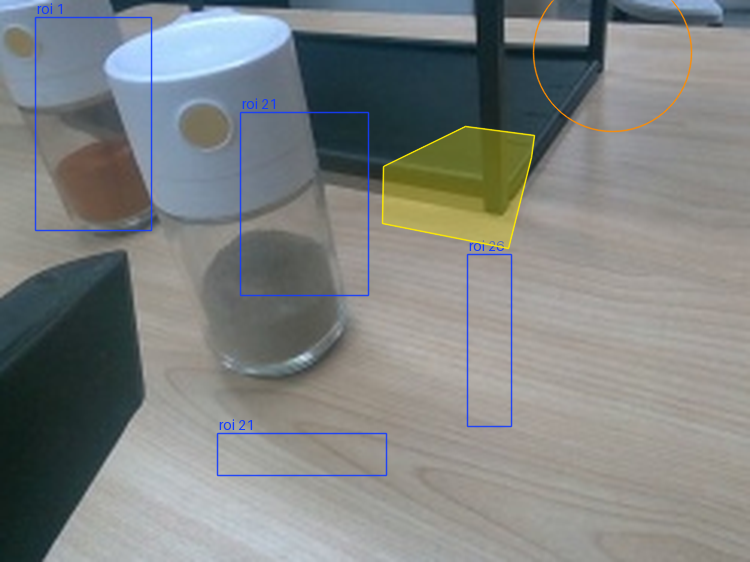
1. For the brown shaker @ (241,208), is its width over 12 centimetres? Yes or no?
No.
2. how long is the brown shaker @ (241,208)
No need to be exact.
16 centimetres.
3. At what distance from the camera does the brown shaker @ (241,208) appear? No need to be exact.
25 centimetres.
